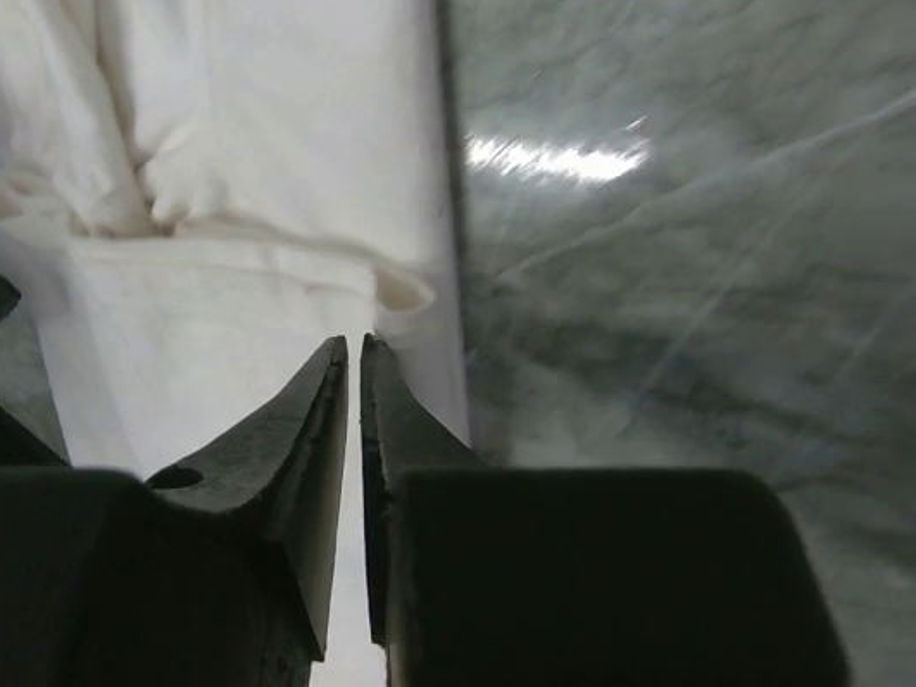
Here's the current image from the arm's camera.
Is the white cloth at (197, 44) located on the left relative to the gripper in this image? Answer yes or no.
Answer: yes
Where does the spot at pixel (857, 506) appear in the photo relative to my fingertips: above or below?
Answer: The spot at pixel (857, 506) appears below the fingertips in the photo.
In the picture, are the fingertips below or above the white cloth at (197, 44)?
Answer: In the picture, the fingertips are below the white cloth at (197, 44).
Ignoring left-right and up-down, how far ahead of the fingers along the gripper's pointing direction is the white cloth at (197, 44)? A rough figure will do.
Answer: Something like 3 in.
